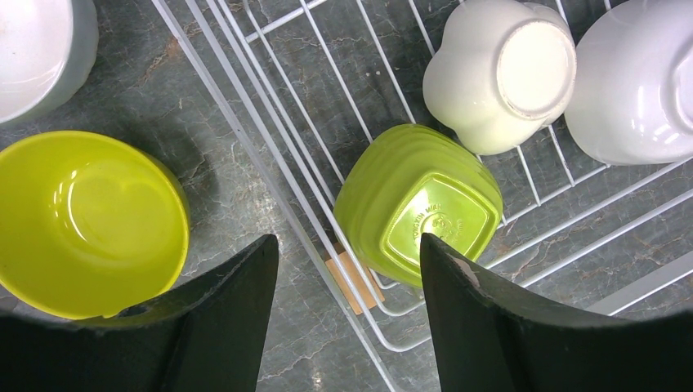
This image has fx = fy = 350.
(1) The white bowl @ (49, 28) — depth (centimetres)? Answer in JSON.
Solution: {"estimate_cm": 21.2}
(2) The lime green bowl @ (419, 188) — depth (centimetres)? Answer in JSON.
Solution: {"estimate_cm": 19.1}
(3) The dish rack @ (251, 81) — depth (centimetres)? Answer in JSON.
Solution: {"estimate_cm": 23.9}
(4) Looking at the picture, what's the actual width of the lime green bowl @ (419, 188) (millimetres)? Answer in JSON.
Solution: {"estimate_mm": 91}
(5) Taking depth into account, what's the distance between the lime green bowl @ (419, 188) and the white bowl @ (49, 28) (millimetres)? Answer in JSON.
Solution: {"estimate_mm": 241}
